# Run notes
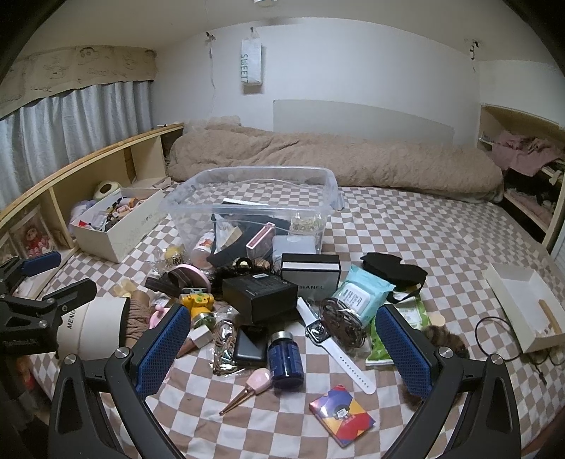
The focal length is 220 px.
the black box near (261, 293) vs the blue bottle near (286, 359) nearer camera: blue bottle
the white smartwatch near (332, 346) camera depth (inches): 13.7
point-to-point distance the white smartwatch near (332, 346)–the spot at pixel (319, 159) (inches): 34.1
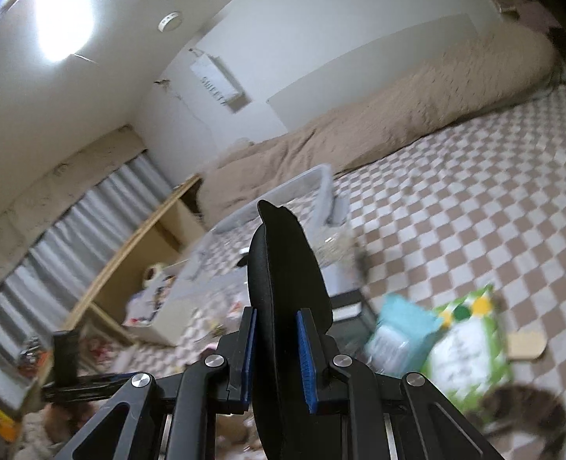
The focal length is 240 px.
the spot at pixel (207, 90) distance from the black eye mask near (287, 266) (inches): 52.3
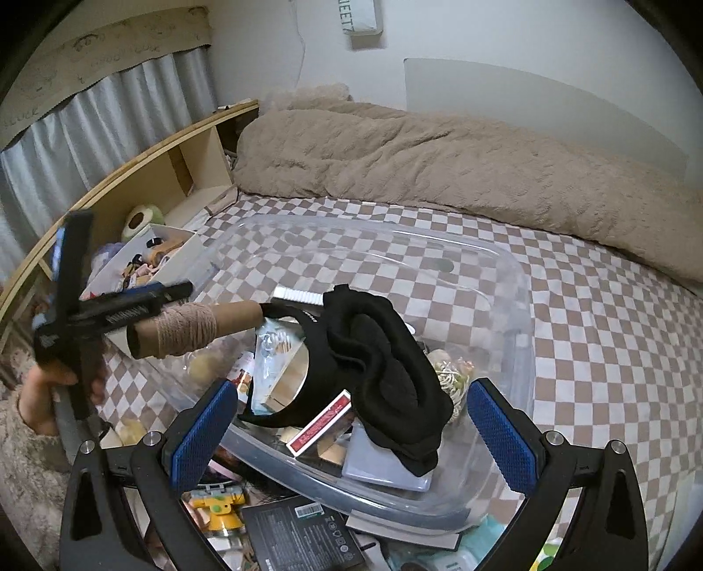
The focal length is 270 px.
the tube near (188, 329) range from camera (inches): 10.4
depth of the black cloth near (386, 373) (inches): 10.9
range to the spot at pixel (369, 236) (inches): 12.2
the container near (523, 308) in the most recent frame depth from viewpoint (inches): 7.8
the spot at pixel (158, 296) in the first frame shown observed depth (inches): 15.9
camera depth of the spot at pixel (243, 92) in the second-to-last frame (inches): 43.2
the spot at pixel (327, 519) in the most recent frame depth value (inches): 8.3
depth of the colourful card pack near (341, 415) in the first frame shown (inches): 9.1
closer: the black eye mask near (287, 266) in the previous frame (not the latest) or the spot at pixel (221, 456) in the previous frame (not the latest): black eye mask near (287, 266) in the previous frame (not the latest)
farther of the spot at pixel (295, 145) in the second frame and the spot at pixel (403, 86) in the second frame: spot at pixel (295, 145) in the second frame
